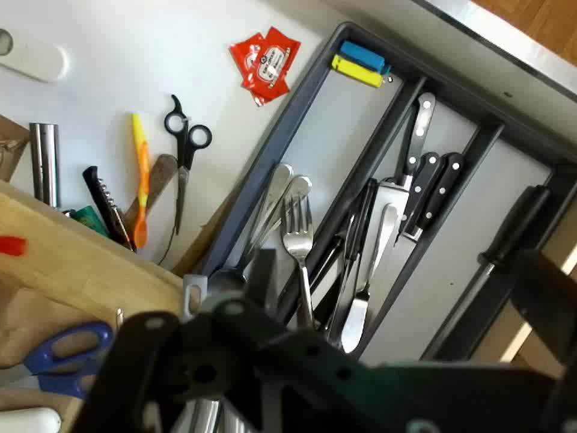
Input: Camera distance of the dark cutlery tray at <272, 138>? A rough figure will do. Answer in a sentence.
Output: The distance from the camera to the dark cutlery tray at <272, 138> is 525 mm.
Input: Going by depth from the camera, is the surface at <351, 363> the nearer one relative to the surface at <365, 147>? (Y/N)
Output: Y.
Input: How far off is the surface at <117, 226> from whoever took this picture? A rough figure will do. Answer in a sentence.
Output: The camera is separated from the surface at <117, 226> by 567 mm.
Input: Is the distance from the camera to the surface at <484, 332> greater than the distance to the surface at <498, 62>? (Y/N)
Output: Y.
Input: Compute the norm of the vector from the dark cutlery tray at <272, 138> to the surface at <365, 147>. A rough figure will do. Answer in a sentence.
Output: The distance of the dark cutlery tray at <272, 138> from the surface at <365, 147> is about 118 mm.
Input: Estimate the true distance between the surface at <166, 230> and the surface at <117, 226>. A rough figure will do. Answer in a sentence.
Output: As the crow flies, the surface at <166, 230> to the surface at <117, 226> is 59 mm.
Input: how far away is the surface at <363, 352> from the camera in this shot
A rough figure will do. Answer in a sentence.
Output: Along the camera's viewing axis, the surface at <363, 352> is 603 mm out.
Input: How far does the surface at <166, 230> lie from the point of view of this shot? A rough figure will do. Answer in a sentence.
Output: The estimated depth of the surface at <166, 230> from the camera is 587 mm.
